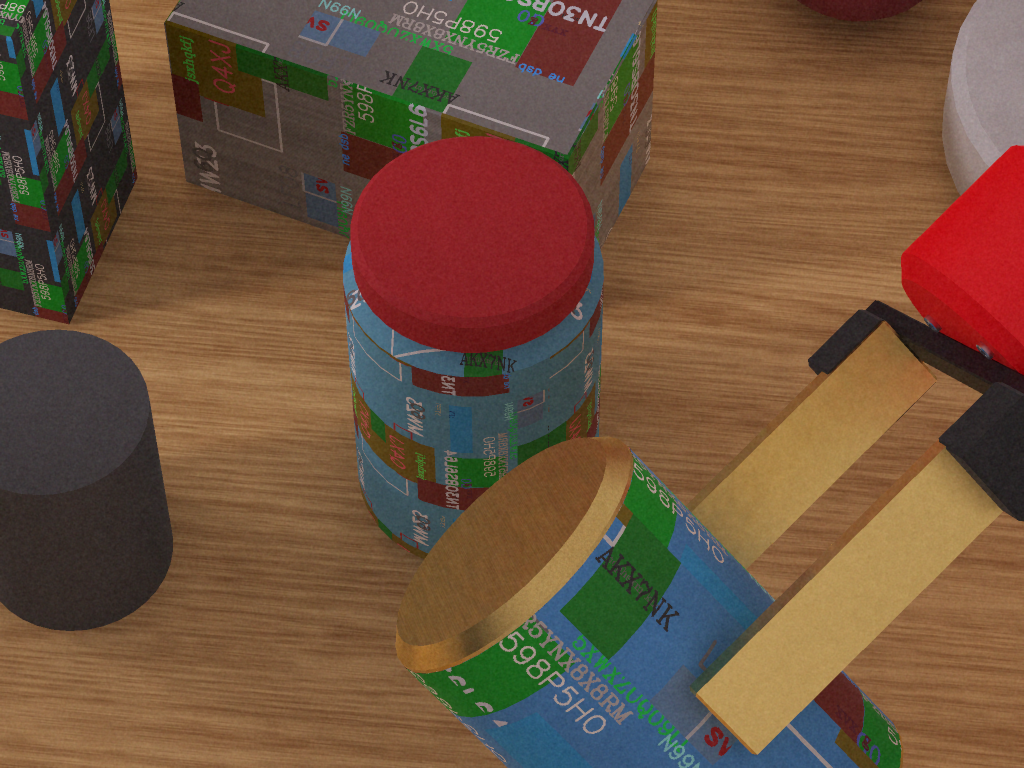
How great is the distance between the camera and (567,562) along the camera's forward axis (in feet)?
2.333

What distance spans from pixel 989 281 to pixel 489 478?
0.188m

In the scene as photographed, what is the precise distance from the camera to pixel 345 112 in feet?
3.078

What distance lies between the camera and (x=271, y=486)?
0.936 metres

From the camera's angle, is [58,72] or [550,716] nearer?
[550,716]

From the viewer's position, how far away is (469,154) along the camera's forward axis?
852 millimetres

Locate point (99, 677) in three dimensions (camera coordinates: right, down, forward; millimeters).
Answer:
(-118, 84, 898)

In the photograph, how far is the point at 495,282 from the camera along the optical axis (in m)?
0.827

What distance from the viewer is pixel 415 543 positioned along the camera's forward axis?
90.9 cm

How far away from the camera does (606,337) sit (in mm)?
967

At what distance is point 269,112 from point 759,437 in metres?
0.229

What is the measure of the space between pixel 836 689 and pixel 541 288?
0.141 m

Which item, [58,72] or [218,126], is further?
[218,126]

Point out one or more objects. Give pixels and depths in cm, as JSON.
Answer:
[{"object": "jar", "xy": [467, 326], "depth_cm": 82.0}]

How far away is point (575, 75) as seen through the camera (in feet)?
3.044

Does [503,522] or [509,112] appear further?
[509,112]

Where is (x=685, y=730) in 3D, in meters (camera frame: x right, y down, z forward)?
(0.040, 0.080, 0.724)

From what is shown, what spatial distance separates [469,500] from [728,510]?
0.359 ft
